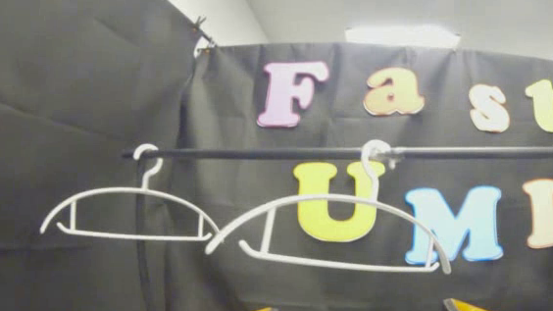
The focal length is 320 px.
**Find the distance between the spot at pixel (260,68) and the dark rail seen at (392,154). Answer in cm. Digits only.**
110.4

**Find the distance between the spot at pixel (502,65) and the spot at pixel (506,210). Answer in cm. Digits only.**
75.5

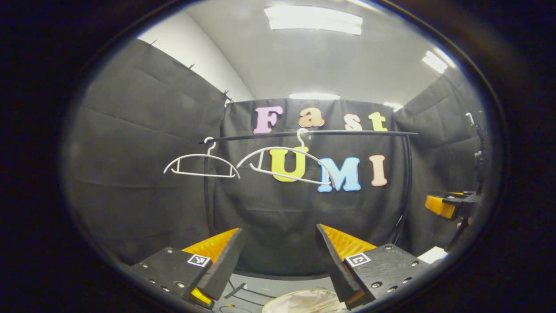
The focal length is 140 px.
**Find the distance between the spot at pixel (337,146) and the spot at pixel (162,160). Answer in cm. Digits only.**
138.8

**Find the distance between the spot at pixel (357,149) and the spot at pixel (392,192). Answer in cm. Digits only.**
60.4

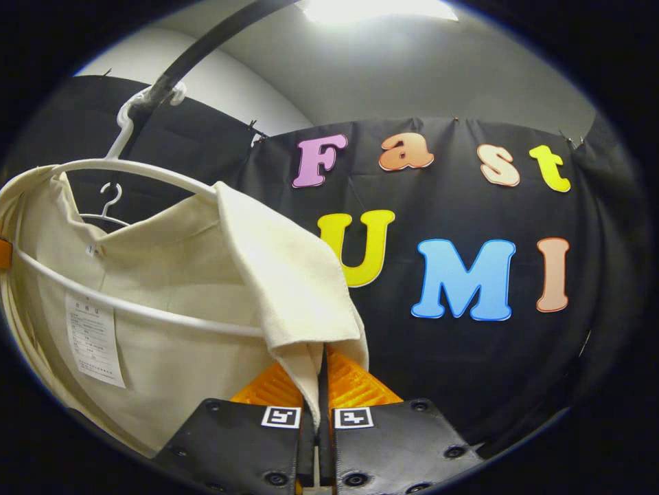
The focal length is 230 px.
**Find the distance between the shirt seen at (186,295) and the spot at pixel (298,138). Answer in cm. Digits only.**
117.6

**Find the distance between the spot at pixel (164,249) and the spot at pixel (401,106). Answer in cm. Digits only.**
271.6

